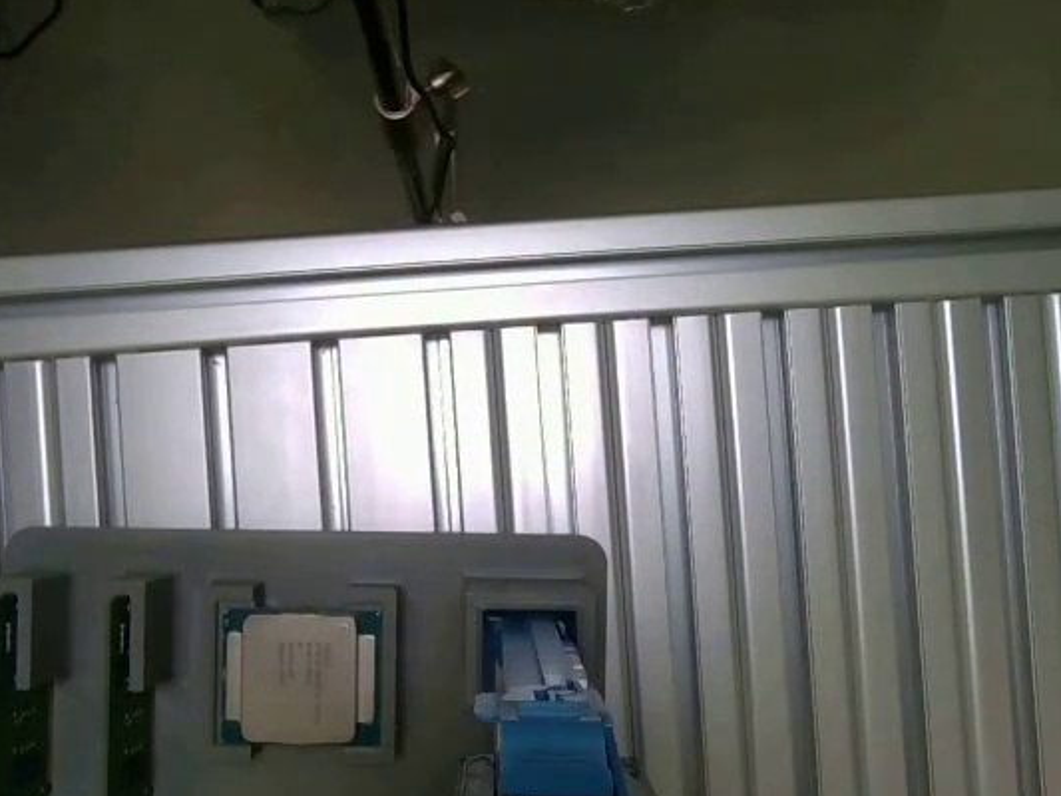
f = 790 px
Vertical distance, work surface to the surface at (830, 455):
0.0 cm
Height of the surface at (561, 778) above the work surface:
16.6 cm
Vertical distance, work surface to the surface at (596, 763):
16.5 cm
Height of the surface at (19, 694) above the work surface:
2.9 cm
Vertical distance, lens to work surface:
27.6 cm
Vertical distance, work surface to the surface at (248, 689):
2.5 cm
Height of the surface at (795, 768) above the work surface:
0.0 cm
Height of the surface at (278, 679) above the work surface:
2.4 cm
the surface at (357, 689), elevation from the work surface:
2.3 cm
